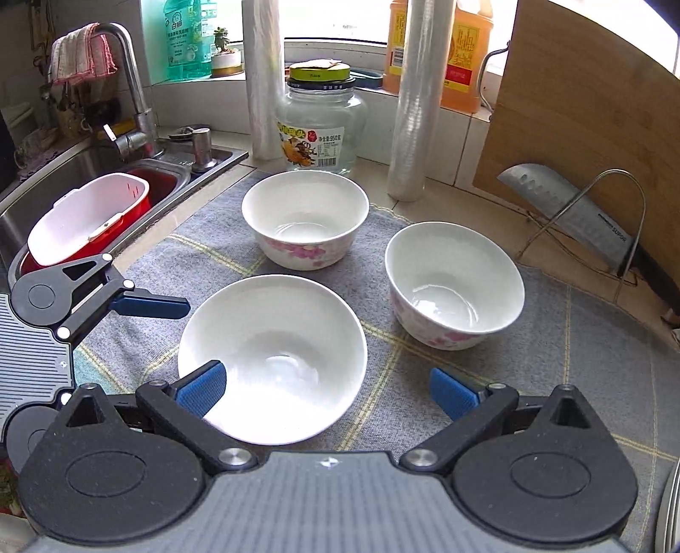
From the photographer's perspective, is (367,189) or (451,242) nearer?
(451,242)

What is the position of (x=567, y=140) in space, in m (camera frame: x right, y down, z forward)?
(0.242, -0.153, 0.227)

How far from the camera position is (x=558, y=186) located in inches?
9.72

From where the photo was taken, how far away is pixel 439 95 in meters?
0.271

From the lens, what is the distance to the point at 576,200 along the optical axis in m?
0.239

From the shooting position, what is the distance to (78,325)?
130 mm

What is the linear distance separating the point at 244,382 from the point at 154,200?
337 mm

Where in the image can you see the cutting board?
[587, 98]

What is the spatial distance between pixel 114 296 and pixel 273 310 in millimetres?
106

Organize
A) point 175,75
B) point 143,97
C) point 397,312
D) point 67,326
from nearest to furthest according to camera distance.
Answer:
point 67,326 → point 397,312 → point 143,97 → point 175,75

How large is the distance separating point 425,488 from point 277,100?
16.45 inches

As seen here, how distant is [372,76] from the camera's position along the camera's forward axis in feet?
1.219

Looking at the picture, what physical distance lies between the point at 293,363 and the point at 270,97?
351 millimetres

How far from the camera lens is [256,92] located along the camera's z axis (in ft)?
1.182

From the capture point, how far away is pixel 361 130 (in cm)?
35.7

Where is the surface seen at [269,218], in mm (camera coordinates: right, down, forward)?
(-59, -70, 297)

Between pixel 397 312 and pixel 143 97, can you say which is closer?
pixel 397 312

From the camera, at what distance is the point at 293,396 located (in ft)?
0.659
